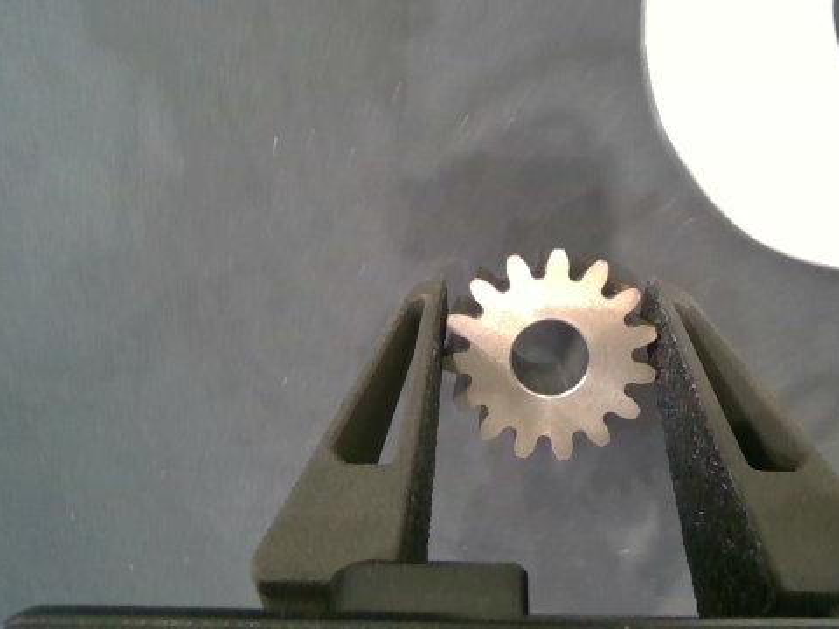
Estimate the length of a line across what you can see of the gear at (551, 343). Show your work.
Physical size ~ 3.7 cm
Edge pixels: (551, 254), (551, 444)
Size in pixels = 444 - 254 = 190 px
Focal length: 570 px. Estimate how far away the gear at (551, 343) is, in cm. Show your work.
Distance from the camera = focal length * physical size / size in pixels = 570 * 3.7 / 190 = 11.1 cm
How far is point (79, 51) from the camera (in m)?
0.15
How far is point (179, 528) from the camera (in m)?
0.19
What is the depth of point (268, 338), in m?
0.17
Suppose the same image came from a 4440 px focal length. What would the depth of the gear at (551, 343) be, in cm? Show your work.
Distance from the camera = focal length * physical size / size in pixels = 4440 * 3.7 / 190 = 86.5 cm
